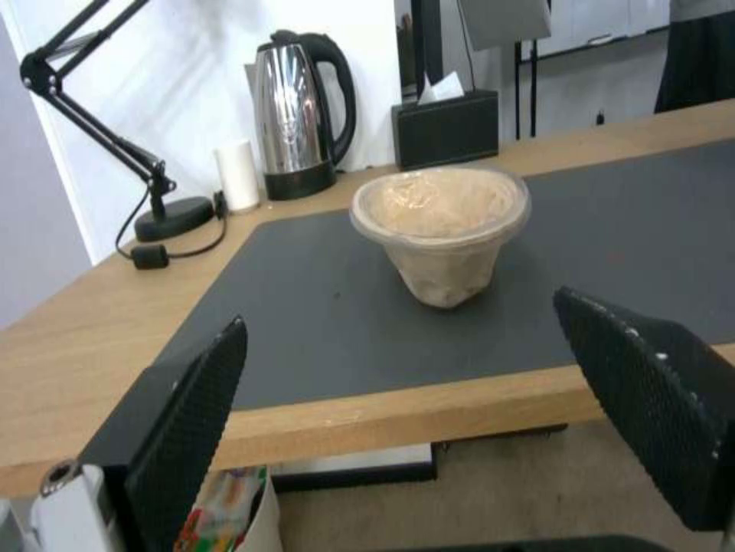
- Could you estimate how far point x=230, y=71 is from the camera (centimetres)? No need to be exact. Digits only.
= 83
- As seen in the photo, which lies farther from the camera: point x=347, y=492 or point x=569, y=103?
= point x=569, y=103
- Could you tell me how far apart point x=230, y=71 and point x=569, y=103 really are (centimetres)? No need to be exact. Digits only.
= 261
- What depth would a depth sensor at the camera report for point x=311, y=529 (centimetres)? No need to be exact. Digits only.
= 115
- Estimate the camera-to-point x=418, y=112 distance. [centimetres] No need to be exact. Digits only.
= 73
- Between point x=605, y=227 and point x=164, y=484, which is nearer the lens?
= point x=164, y=484
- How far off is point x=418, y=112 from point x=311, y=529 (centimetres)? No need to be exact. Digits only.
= 96
